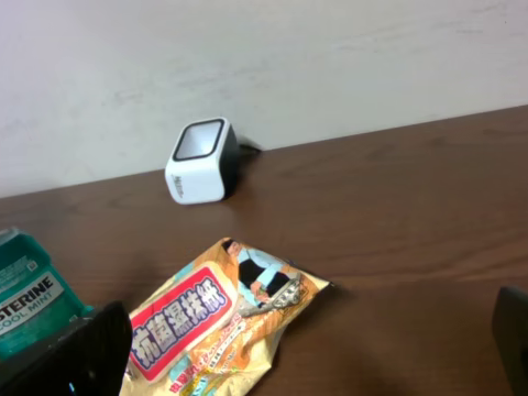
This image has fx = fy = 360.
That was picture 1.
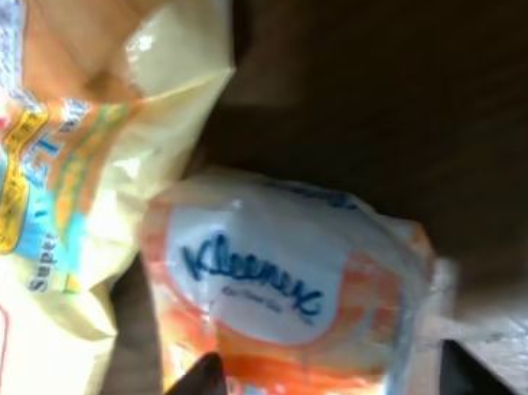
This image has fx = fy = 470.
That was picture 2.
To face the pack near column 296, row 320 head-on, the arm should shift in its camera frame up.
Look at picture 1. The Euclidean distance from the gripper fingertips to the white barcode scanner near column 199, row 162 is 436 mm.
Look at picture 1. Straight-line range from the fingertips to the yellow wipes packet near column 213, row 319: 190 mm.
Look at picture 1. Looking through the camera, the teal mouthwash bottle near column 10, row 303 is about 262 mm away.
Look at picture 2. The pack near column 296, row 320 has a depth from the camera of 85 mm.
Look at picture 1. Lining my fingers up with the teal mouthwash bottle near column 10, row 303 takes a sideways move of 218 mm to the left.
